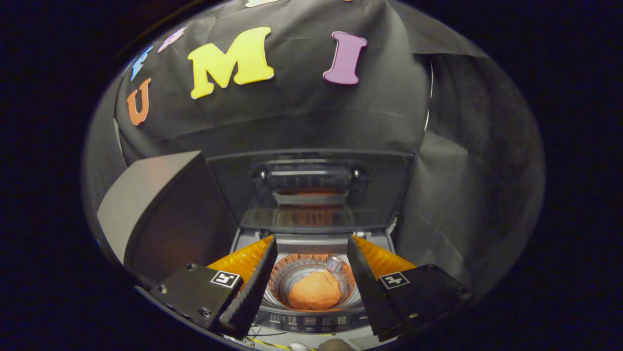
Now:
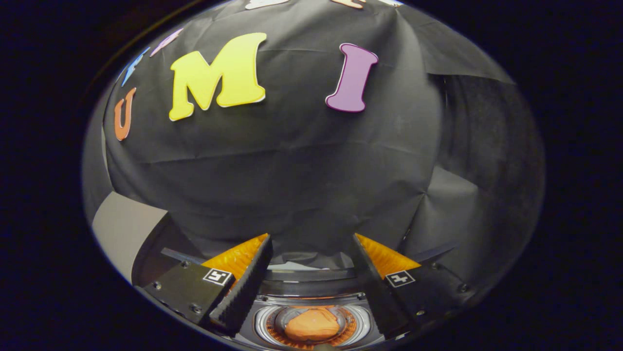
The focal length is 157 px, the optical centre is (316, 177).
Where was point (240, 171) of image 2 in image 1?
[254, 136]
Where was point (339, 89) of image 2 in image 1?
[335, 66]
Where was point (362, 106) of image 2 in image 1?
[356, 80]
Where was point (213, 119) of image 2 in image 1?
[230, 95]
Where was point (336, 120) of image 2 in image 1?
[334, 91]
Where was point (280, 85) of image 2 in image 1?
[285, 66]
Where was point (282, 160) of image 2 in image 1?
[290, 124]
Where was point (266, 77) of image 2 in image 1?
[273, 60]
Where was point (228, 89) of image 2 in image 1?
[243, 70]
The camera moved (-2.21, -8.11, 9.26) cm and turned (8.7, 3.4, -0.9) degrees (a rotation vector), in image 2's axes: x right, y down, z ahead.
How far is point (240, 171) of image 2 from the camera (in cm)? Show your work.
In image 1: (254, 136)
Lens distortion: too large to triangulate
Estimated depth ≈ 48.0 cm
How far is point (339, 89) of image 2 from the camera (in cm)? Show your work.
In image 1: (335, 66)
Lens distortion: too large to triangulate
Estimated depth ≈ 39.1 cm
